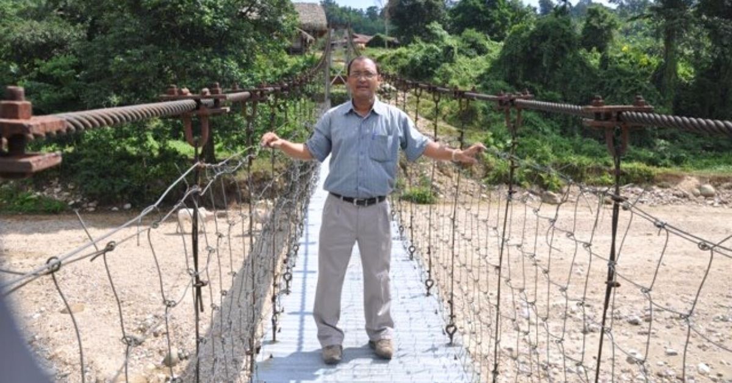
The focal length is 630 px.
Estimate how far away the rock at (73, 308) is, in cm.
468.8
